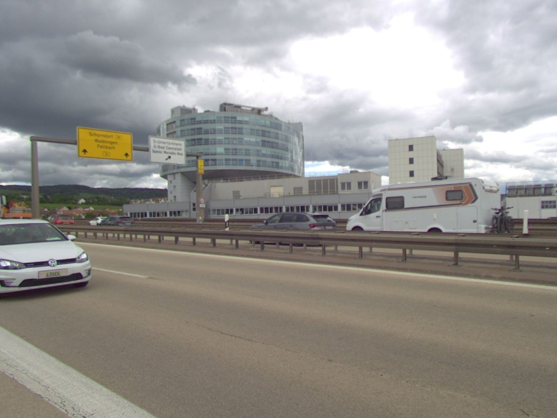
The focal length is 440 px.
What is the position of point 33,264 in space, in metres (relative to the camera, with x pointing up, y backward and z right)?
(-1.14, -9.40, -5.14)

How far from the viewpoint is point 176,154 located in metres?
41.9

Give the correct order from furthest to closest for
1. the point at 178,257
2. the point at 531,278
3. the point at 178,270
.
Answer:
the point at 178,257 > the point at 178,270 > the point at 531,278

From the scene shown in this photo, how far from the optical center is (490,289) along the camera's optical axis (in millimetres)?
7365

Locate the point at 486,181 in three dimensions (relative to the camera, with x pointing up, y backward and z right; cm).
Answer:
(101, -1628, 786)

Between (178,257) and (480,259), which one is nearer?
(480,259)

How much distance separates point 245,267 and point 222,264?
0.99m

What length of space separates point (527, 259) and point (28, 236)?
1195cm

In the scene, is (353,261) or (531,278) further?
(353,261)

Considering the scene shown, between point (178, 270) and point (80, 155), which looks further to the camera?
point (80, 155)

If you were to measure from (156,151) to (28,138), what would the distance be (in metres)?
10.2

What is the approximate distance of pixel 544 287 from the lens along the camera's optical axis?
717 centimetres

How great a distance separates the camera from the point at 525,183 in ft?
53.4

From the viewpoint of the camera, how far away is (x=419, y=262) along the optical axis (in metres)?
10.5

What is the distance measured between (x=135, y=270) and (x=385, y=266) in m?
6.24

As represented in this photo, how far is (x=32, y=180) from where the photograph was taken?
33504 millimetres

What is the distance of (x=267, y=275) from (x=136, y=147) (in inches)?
1296

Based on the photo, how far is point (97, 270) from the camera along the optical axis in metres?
11.6

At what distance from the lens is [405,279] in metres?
8.62

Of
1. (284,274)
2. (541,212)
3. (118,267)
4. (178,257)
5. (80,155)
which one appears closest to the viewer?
(284,274)

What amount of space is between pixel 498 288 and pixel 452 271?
1.87m

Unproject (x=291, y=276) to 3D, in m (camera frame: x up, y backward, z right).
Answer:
(-1.41, -9.40, 0.28)

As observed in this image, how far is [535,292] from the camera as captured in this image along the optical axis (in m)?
6.95
